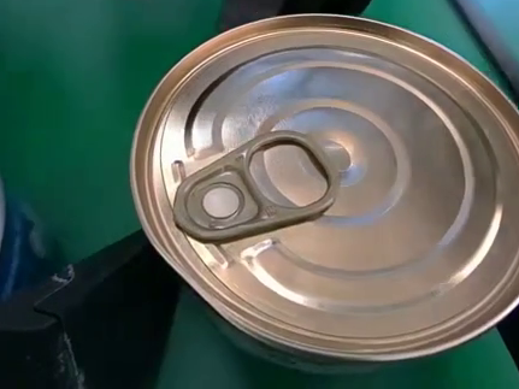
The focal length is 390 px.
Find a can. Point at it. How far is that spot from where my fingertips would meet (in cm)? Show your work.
Where the fingertips would meet: pixel (333, 239), depth ≈ 10.9 cm
Can: pixel (342, 186), depth ≈ 8.8 cm
Forward = object depth − fingertip depth = 8.8 − 10.9 = -2.1 cm
Right of the fingertips ≈ 0.0 cm
Down from the fingertips ≈ -1.6 cm
Total distance = √(forward² + right² + down²) = √((-2.1)² + 0.0² + (-1.6)²) = 2.6 cm
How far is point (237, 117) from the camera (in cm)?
9.3
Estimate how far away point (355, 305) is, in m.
0.075
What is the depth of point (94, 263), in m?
0.075
